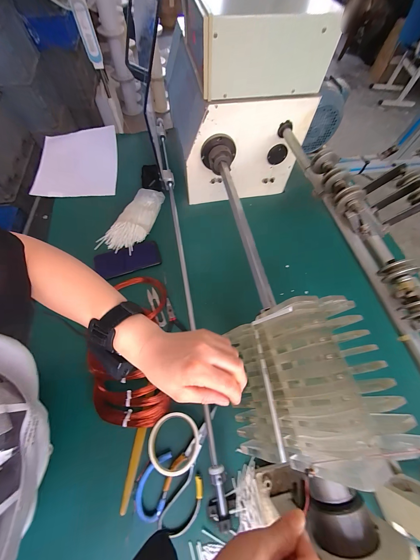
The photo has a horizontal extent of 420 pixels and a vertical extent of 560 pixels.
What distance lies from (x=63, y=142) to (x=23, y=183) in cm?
85.9

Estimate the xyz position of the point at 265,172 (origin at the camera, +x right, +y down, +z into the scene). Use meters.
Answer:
(0.161, -0.311, 0.612)

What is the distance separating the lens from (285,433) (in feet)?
0.797

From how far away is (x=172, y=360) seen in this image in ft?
0.718

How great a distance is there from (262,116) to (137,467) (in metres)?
0.754

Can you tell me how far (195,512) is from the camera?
35.0 centimetres

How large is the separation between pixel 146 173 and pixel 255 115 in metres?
0.379

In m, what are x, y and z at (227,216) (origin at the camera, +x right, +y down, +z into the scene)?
(0.060, -0.215, 0.720)

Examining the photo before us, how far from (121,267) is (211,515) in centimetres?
51.9

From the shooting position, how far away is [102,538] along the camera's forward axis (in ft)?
1.087

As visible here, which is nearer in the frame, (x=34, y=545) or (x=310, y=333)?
(x=310, y=333)

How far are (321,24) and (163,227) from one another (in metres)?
0.575

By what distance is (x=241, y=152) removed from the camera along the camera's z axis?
54.4cm

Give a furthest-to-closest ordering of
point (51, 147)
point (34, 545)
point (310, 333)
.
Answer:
point (51, 147) > point (34, 545) > point (310, 333)

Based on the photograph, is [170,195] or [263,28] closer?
[263,28]

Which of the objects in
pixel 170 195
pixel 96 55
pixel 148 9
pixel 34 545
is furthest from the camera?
pixel 148 9

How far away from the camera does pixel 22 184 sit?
4.507ft

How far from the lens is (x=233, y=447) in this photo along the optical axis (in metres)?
0.394

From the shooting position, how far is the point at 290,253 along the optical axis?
811 millimetres

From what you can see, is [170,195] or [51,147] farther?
[51,147]

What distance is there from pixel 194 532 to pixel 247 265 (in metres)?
0.690

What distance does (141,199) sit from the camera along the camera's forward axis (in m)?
0.618

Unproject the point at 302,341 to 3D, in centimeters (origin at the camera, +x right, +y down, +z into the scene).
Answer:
(11.8, 7.8, 26.9)
